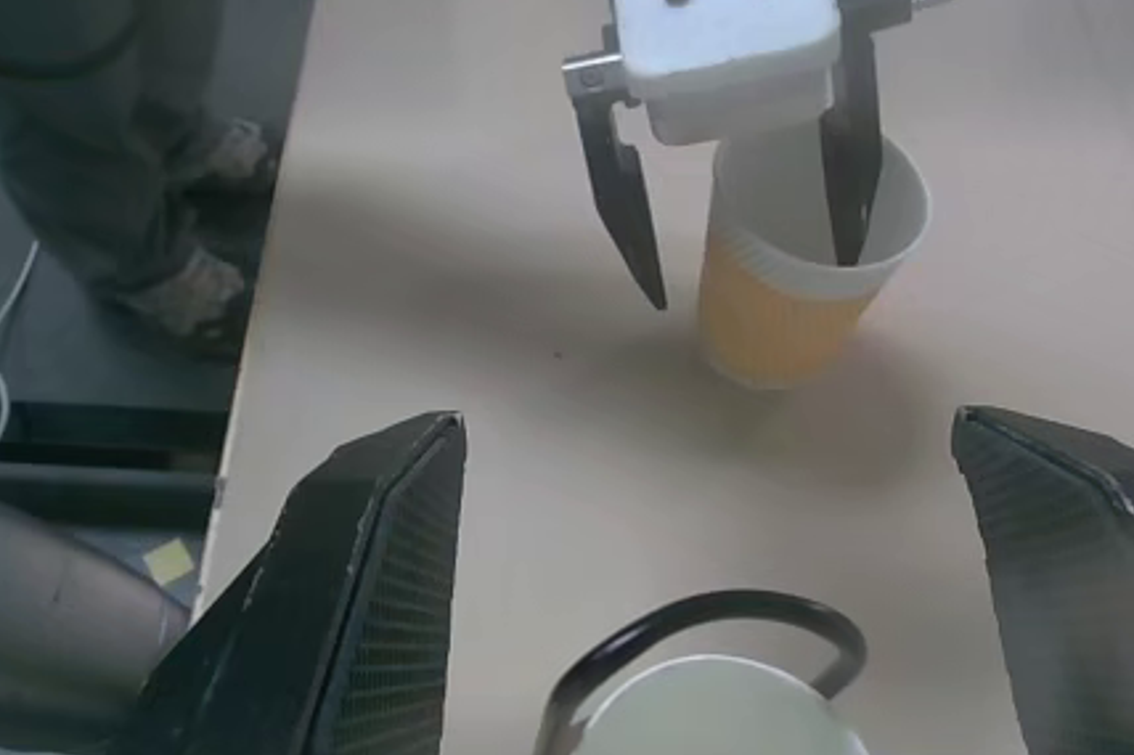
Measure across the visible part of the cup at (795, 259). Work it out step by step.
Physical span ≈ 5.8 cm
Edge pixels: (704, 248), (894, 271)
Span in pixels = √((894 - 704)² + (271 - 248)²) = 191 px
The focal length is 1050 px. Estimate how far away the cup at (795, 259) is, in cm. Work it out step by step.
Distance = focal length · physical span / span in pixels = 1050 · 5.8 / 191 = 31.9 cm
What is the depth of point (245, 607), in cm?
6.8
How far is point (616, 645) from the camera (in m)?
0.203
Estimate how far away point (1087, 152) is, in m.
0.470
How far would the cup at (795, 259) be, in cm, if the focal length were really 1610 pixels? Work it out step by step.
Distance = focal length · physical span / span in pixels = 1610 · 5.8 / 191 = 48.9 cm
